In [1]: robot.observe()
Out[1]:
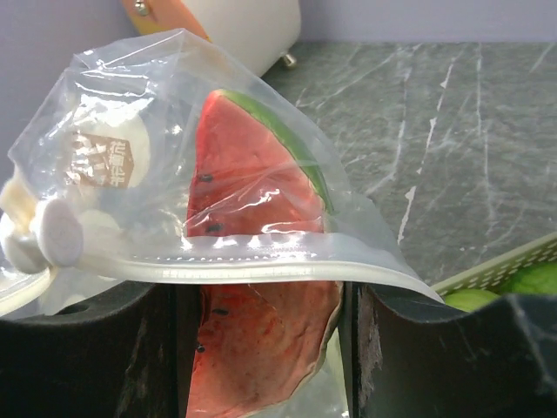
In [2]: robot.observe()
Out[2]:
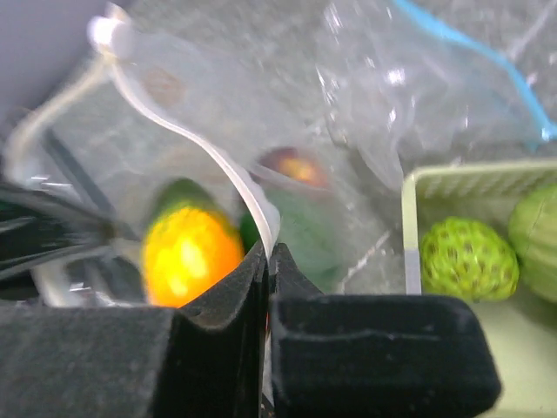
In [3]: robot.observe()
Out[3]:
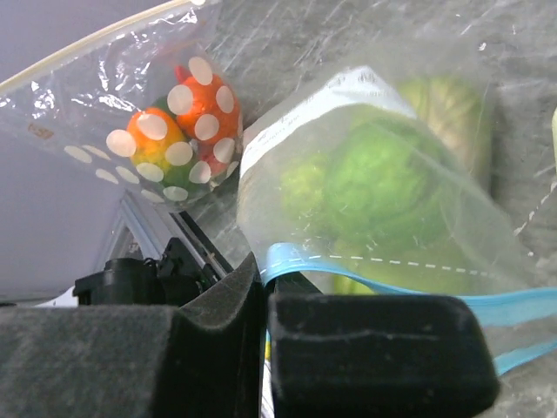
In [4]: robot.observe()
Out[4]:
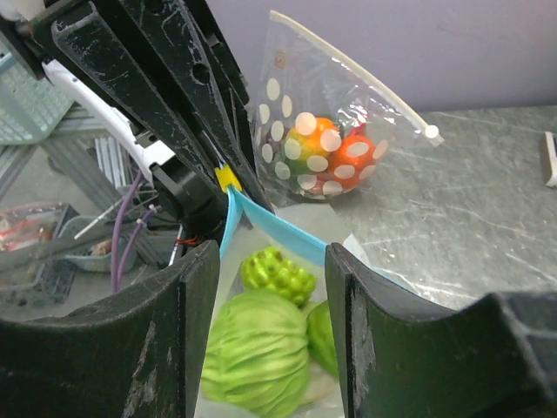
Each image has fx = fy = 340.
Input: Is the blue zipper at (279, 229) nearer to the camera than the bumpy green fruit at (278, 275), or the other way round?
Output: The blue zipper is in front.
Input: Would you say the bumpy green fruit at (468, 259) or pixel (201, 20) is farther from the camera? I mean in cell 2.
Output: Pixel (201, 20).
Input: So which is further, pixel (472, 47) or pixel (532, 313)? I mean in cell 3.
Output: Pixel (472, 47) is the more distant one.
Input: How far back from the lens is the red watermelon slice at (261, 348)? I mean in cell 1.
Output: Depth: 13.1 cm.
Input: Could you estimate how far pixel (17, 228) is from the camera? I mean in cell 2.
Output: The camera is 17.4 cm from pixel (17, 228).
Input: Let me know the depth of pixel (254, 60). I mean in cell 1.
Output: About 51.4 cm from the camera.
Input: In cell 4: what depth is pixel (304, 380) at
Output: That's 24.9 cm.
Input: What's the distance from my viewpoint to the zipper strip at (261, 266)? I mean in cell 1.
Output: 10.8 cm, roughly.
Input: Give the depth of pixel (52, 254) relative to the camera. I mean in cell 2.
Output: 17.8 cm from the camera.
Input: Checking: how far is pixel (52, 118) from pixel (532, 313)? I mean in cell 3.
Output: 43.9 cm
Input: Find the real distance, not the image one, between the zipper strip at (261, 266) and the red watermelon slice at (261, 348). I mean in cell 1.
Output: Just about 4.3 cm.
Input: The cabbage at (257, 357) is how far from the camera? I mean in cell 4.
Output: 22.7 cm or so.
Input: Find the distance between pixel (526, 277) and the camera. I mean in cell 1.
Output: It's 29.8 cm away.
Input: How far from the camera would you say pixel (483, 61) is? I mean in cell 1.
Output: Pixel (483, 61) sits about 50.2 cm away.
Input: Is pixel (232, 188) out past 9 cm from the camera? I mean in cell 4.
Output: Yes
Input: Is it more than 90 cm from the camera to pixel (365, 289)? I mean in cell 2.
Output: No
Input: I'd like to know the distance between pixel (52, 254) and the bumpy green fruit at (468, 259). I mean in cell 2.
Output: I'd say 27.6 cm.
